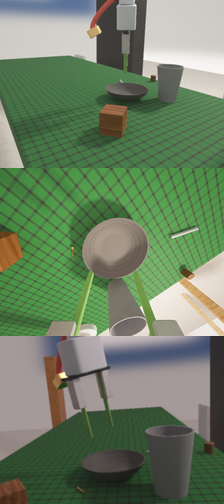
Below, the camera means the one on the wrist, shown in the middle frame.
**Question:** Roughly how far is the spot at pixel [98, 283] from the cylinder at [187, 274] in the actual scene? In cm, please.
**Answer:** Somewhere around 27.6 cm.

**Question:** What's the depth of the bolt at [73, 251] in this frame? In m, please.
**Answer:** 0.205 m from the camera.

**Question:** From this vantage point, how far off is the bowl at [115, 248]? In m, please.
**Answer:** It's 0.221 m away.

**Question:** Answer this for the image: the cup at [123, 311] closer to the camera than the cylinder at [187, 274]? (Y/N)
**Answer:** Y

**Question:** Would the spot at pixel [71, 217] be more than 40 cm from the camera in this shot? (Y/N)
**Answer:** N

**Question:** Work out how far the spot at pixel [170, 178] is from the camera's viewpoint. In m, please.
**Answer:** Looks like 0.178 m.

